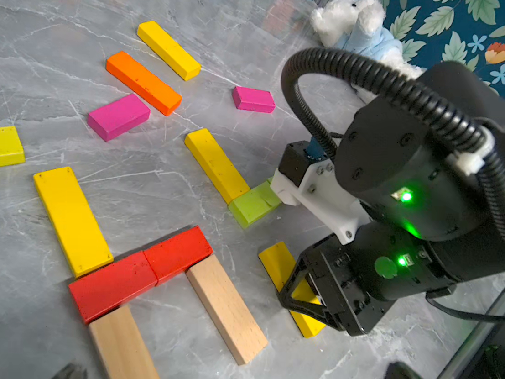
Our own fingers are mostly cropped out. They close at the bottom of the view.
Quick one: is the long yellow bar leftward of the tool tip? Yes.
How far in front of the tool tip does the long yellow bar sit along the approach axis, ignoring sideways offset? Answer in a sentence. Along the gripper's pointing direction, the long yellow bar lies ahead of the fingertips by 15.6 centimeters.
